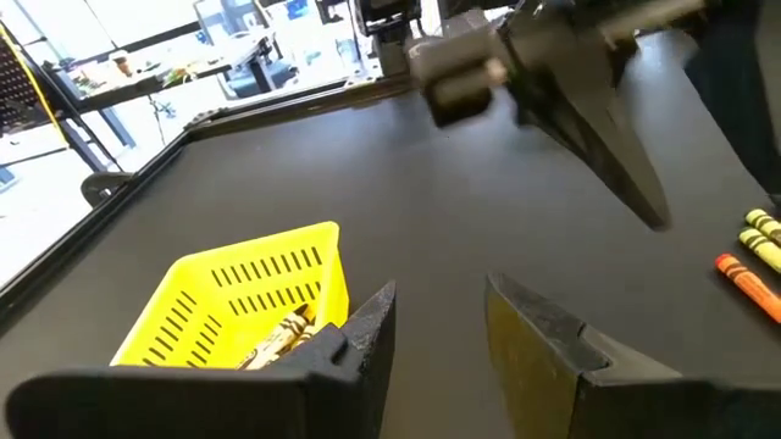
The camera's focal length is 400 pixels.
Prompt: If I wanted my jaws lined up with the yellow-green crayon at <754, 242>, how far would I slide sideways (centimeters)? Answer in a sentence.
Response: The left/right gap between the gripper fingers and the yellow-green crayon at <754, 242> measures 17.9 centimeters to the right.

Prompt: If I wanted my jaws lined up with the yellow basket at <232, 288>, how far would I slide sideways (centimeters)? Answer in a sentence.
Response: The left/right gap between the gripper fingers and the yellow basket measures 11.7 centimeters to the left.

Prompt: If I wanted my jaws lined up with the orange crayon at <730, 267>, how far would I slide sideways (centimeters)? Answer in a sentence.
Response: The left/right gap between the gripper fingers and the orange crayon at <730, 267> measures 16.0 centimeters to the right.

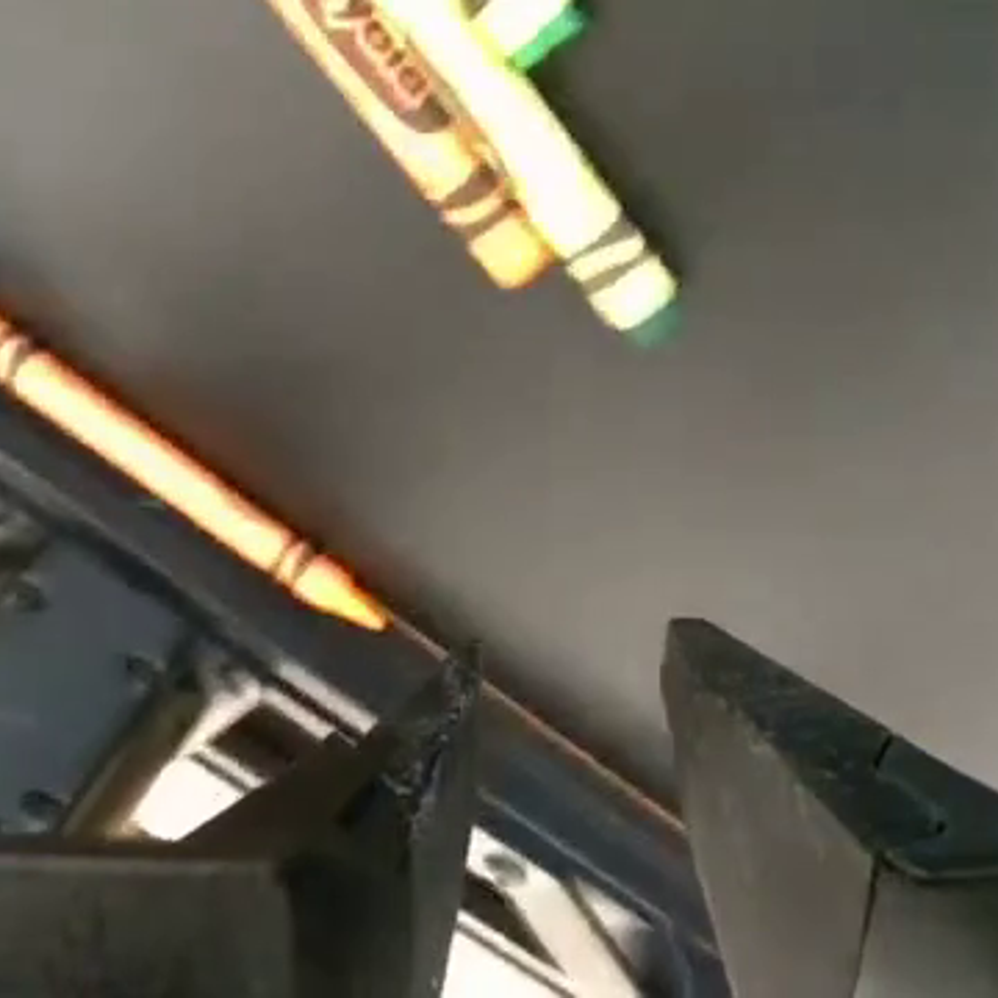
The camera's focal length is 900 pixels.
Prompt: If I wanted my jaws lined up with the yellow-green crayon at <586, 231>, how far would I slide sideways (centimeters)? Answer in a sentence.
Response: The left/right gap between the gripper fingers and the yellow-green crayon at <586, 231> measures 0.4 centimeters to the right.

